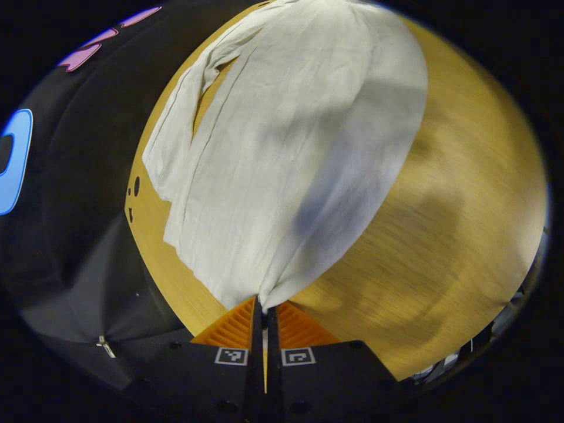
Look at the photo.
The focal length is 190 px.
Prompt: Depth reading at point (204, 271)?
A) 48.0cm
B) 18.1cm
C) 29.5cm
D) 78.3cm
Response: B)

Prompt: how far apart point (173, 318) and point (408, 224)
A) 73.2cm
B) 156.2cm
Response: A)

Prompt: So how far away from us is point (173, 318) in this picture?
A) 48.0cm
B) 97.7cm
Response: A)

